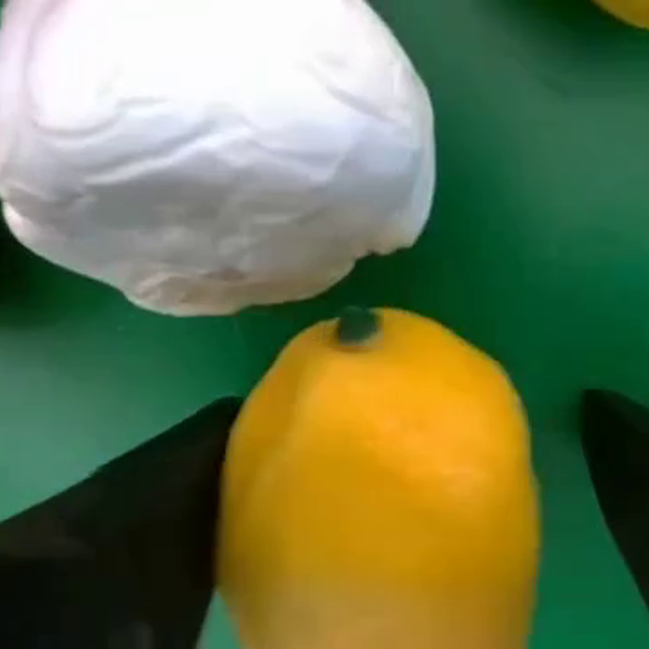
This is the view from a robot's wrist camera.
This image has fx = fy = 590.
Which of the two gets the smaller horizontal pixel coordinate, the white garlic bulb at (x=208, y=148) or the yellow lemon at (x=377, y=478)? the white garlic bulb
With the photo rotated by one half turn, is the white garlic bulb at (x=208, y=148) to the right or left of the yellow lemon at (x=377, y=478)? right
